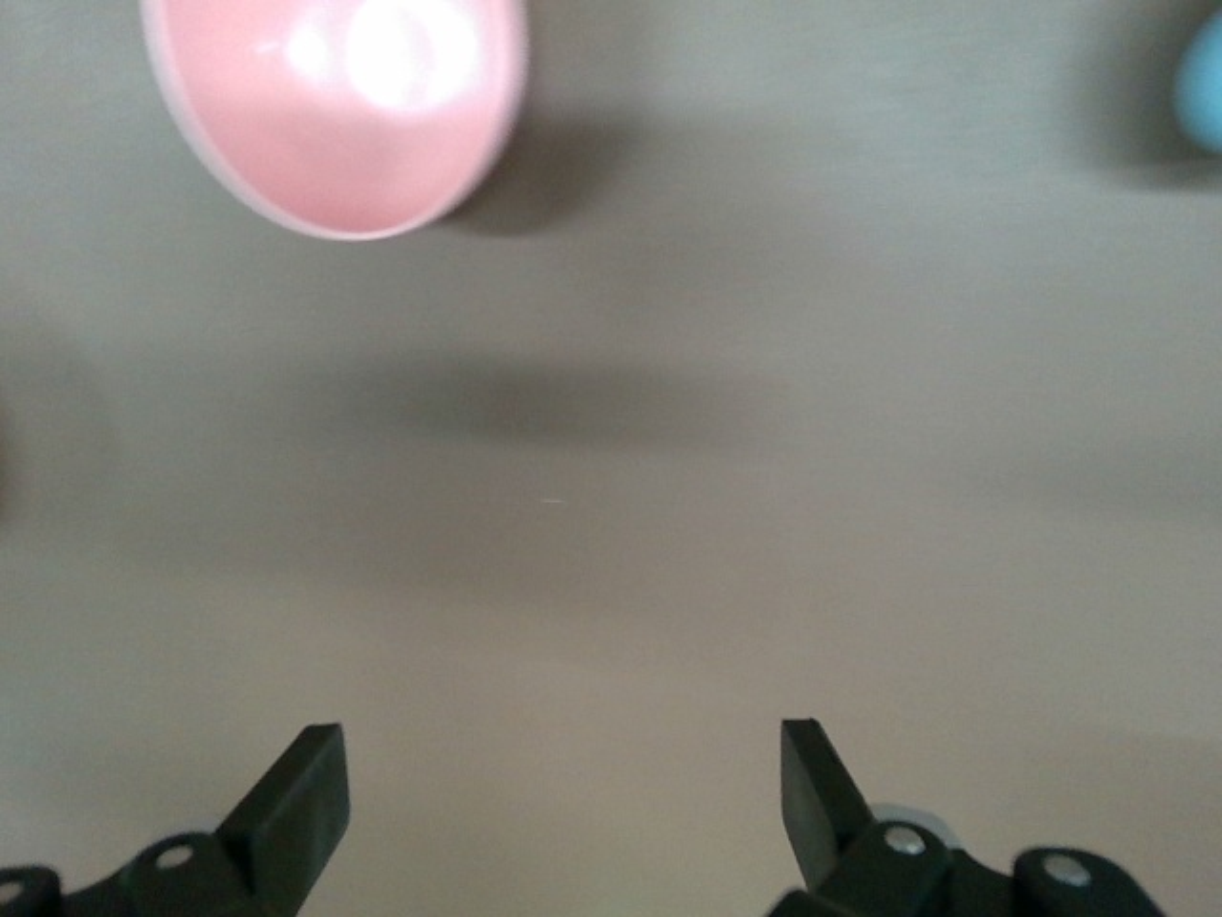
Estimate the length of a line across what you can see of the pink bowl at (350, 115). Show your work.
Actual span ≈ 13.4 cm
Opposite edges: (176, 120), (512, 120)
Span in the image = 512 - 176 = 336 px
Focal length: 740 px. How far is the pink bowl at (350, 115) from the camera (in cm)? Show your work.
Depth = focal length × actual span / span in the image = 740 × 13.4 / 336 = 29.5 cm
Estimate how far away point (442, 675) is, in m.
0.441
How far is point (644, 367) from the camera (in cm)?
34.5
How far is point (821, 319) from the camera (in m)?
0.323
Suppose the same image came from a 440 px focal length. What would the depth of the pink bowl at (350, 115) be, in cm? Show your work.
Depth = focal length × actual span / span in the image = 440 × 13.4 / 336 = 17.5 cm
